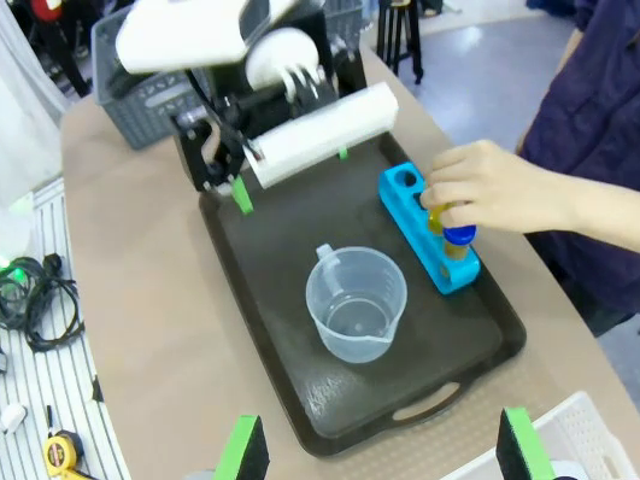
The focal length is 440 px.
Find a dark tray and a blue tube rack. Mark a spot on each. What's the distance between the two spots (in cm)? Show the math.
Dark tray: pixel (456, 337), depth ≈ 51.4 cm
Blue tube rack: pixel (400, 186), depth ≈ 52.3 cm
Gap in the image plane ≈ 19.4 cm
Depth gap = 52.3 − 51.4 = 0.9 cm
Total distance = √(gap in the image plane² + depth gap²) = √(19.4² + 0.9²) = 19.4 cm
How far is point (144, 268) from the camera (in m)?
0.55
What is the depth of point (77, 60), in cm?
202.2
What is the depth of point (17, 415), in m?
0.56
